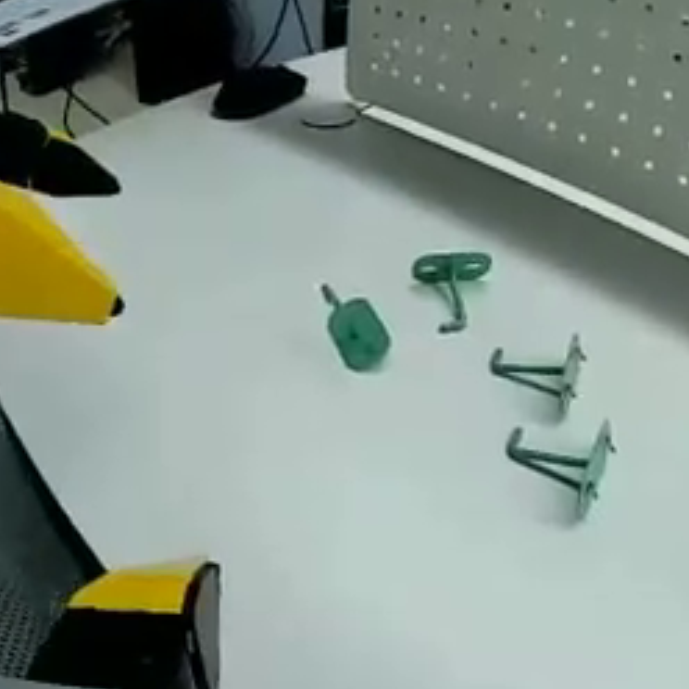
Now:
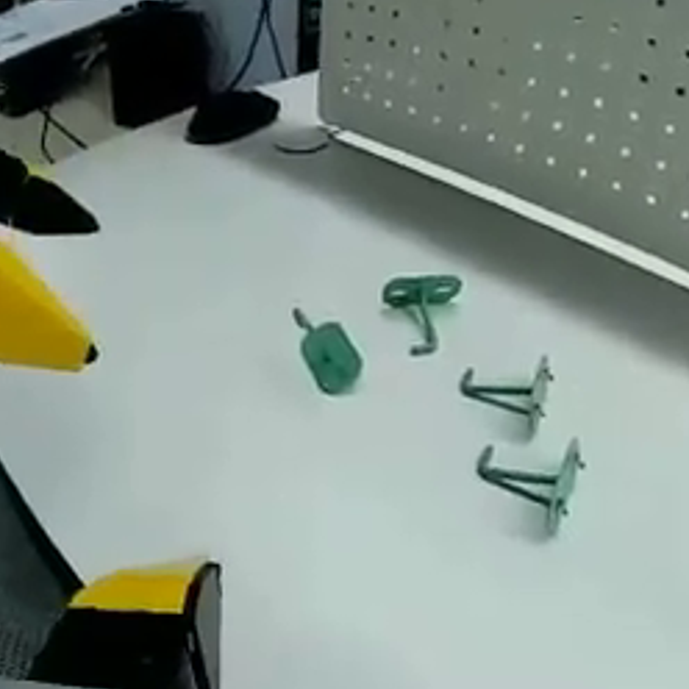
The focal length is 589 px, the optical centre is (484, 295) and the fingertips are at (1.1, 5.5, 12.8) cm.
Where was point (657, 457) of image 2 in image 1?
[686, 440]
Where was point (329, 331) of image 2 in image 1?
[356, 308]
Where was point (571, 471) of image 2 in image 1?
[601, 454]
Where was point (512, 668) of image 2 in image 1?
[536, 653]
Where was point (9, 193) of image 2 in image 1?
[30, 154]
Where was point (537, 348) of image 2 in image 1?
[569, 328]
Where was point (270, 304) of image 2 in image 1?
[298, 280]
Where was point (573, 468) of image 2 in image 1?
[604, 451]
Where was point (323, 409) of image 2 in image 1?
[350, 386]
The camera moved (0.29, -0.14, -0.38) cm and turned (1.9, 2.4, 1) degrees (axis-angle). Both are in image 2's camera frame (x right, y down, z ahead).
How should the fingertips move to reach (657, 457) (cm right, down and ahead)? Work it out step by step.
Same point in image 1: (686, 440)
Lens distortion: too large to triangulate
Depth ~ 26.8 cm
Right of the camera ~ 8.3 cm
Down from the camera ~ 7.8 cm
From the fingertips = (right, down, depth) - fingertips = (8.3, 7.8, 26.8) - (1.1, 5.5, 12.8) = (7.2, 2.3, 14.0) cm
Between the fingers? no
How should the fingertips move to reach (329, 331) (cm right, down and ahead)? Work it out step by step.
Same point in image 1: (356, 308)
Lens distortion: small
Without the rotation = (356, 308) rotated by (-1.9, -2.4, -1) degrees = (330, 330)
Shift in x = 330 - 329 = 1 px, too small to triangulate
Depth ~ 29.6 cm
Right of the camera ~ -8.0 cm
Down from the camera ~ 1.9 cm
From the fingertips = (right, down, depth) - fingertips = (-8.0, 1.9, 29.6) - (1.1, 5.5, 12.8) = (-9.1, -3.6, 16.8) cm
Between the fingers? no
